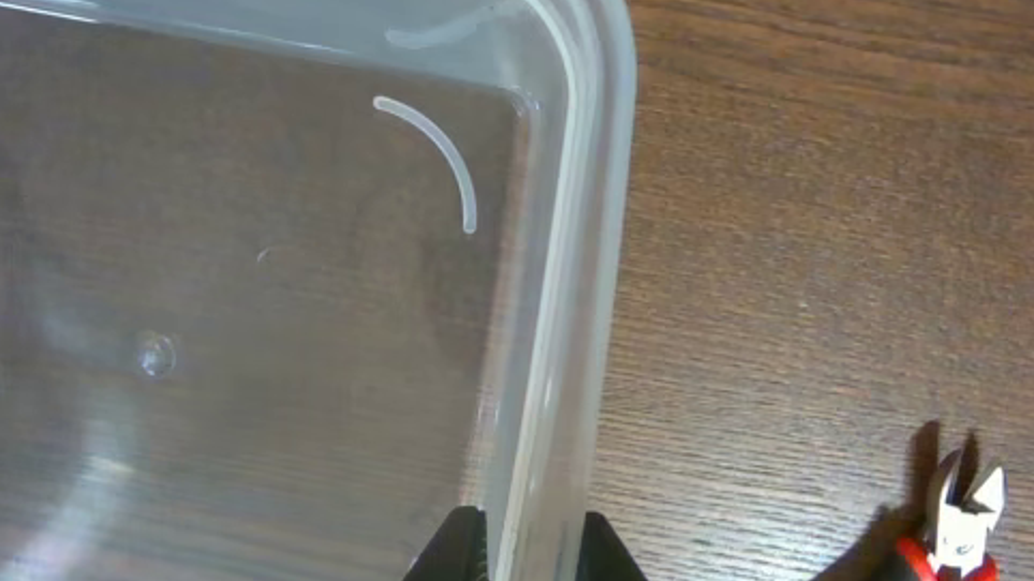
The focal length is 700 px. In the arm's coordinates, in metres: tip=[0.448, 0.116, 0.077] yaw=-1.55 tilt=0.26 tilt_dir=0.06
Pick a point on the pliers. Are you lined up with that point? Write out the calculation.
Pliers: at (940, 567)
Spot straight below the gripper: (526, 367)
Gap right in the image: about 0.109 m
Gap up in the image: about -0.050 m
Image right, in the arm's axes = (cos(yaw), sin(yaw)) = (cos(-1.55), sin(-1.55)) = (0.021, -1.000)
Image up, in the arm's axes = (-sin(yaw), cos(yaw)) = (1.000, 0.021)
Move = gap right * image right + gap up * image up = 0.109 * (0.021, -1.000) + (-0.050) * (1.000, 0.021) = (-0.048, -0.110) m
Goal = tip + move = (0.448, 0.116) + (-0.048, -0.110) = (0.400, 0.006) m
Length of the move = sqrt((-0.048)^2 + (-0.110)^2) = 0.120 m
Lined up (within 0.02 m)? 0.120 >= 0.02, so no
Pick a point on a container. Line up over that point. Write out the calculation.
Container: at (239, 125)
Spot straight below the gripper: (526, 367)
Gap right in the image: about -0.070 m
Gap up in the image: about 0.060 m
Image right, in the arm's axes = (cos(yaw), sin(yaw)) = (cos(-1.55), sin(-1.55)) = (0.021, -1.000)
Image up, in the arm's axes = (-sin(yaw), cos(yaw)) = (1.000, 0.021)
Move = gap right * image right + gap up * image up = -0.070 * (0.021, -1.000) + 0.060 * (1.000, 0.021) = (0.059, 0.071) m
Goal = tip + move = (0.448, 0.116) + (0.059, 0.071) = (0.507, 0.187) m
Length of the move = sqrt(0.059^2 + 0.071^2) = 0.092 m
Lined up to begin with (within 0.02 m)? 0.092 >= 0.02, so no
